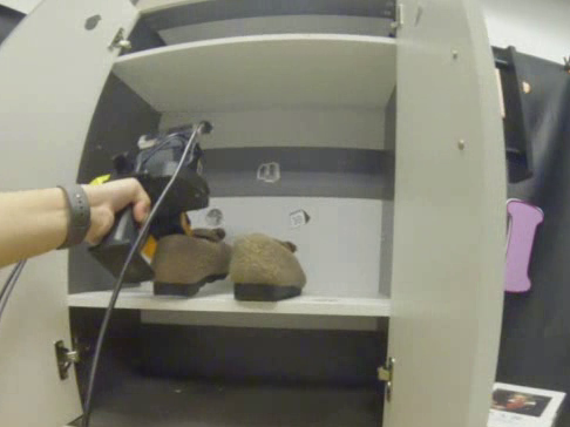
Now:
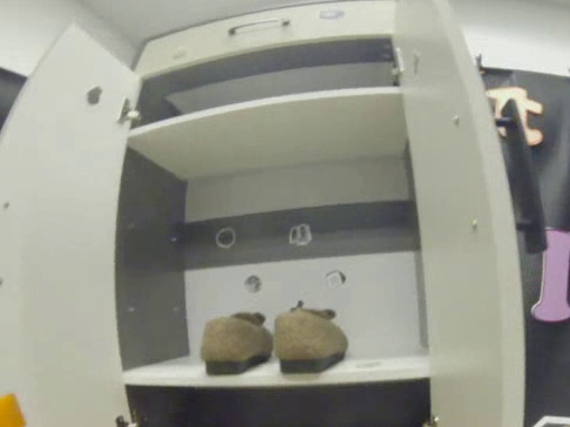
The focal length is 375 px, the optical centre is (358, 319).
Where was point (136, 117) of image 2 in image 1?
[126, 46]
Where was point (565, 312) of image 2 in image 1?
[525, 284]
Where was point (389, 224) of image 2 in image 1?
[362, 172]
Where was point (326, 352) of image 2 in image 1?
[283, 281]
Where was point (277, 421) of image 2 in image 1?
[223, 356]
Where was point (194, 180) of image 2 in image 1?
[169, 112]
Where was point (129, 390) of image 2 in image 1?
[72, 312]
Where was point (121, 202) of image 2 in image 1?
[95, 122]
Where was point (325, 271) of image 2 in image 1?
[290, 210]
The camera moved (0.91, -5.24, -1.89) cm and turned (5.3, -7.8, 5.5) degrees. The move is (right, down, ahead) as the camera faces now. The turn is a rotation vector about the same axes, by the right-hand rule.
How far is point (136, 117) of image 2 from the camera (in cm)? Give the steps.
Match in image 1: (126, 46)
Lens distortion: too large to triangulate
Depth by eye ≈ 47.8 cm
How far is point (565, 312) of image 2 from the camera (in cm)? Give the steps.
Match in image 1: (525, 284)
Lens distortion: too large to triangulate
Depth by eye ≈ 93.6 cm
